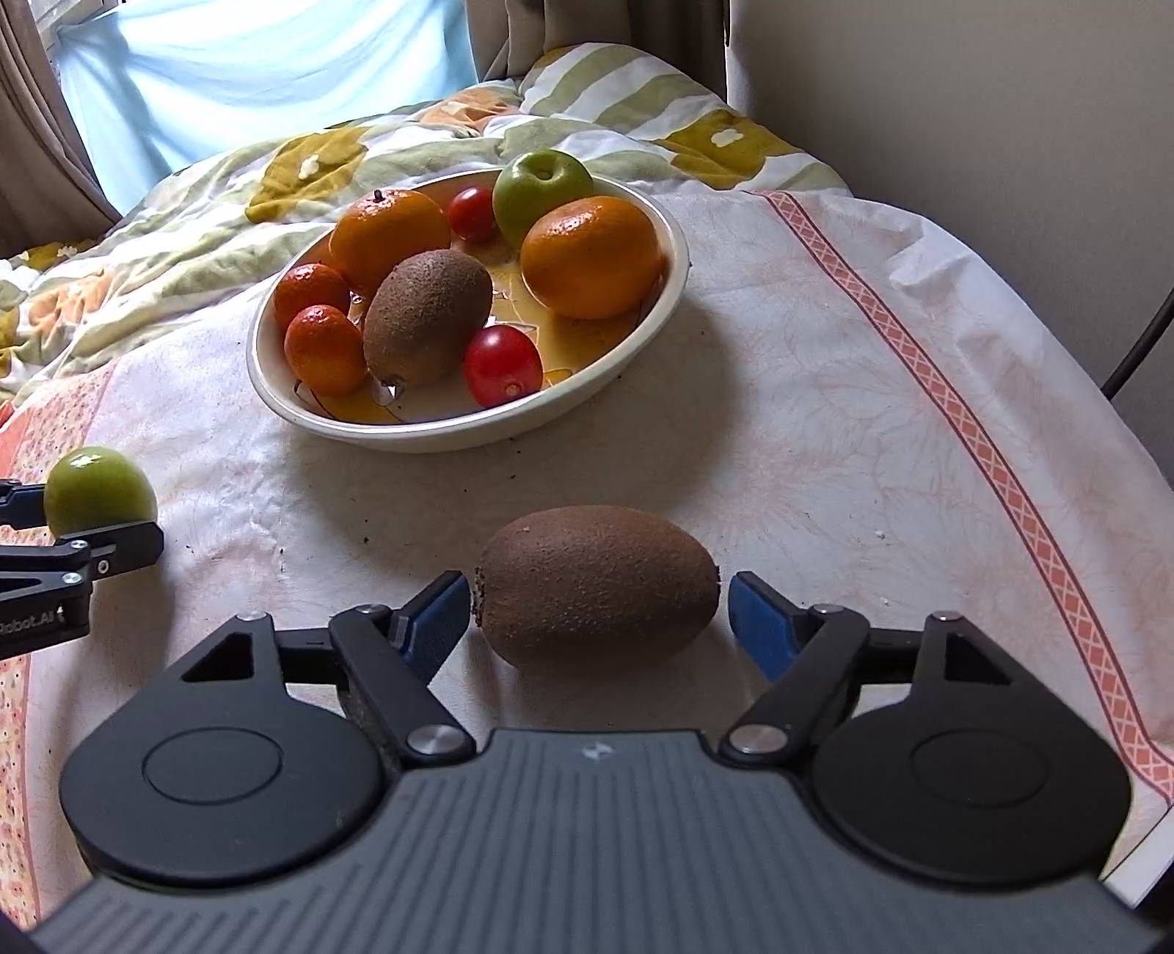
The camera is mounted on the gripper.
- distant one of the cream bowl, the brown kiwi: the cream bowl
- width of the brown kiwi in scene: 1.6 in
- longest side of the brown kiwi: 2.3 in
- direct distance the brown kiwi near (599, 584)–the cream bowl near (441, 437): 3.0 in
